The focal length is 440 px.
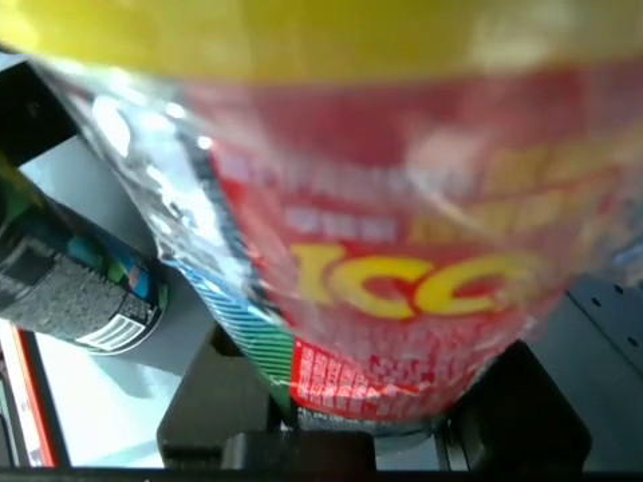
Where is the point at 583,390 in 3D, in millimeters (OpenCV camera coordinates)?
(141, 81, 239)

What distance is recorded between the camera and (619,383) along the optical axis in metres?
0.239

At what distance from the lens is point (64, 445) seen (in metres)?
0.239

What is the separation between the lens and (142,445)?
23.7 cm

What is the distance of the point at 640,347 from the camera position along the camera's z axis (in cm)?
23.6

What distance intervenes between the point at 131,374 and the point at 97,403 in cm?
2.4

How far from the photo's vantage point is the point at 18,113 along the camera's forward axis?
22.1 centimetres

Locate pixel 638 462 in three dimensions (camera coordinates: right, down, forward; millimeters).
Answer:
(160, 112, 225)

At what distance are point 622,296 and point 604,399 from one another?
56mm

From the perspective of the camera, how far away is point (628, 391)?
0.777 ft

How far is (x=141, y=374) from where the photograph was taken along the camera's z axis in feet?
0.832

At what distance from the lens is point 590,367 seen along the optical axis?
0.800ft

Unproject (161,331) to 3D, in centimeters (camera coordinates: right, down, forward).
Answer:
(-9.7, 5.5, 26.3)

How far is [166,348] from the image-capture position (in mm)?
259
